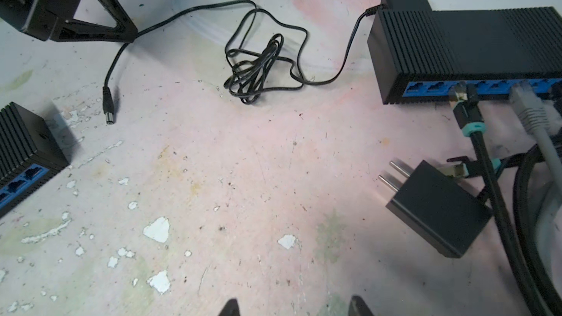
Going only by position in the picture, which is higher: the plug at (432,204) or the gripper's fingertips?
the plug at (432,204)

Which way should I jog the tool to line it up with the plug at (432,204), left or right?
right

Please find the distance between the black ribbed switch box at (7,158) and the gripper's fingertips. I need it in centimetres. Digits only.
25.4

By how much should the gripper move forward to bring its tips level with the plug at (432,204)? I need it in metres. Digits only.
0.070

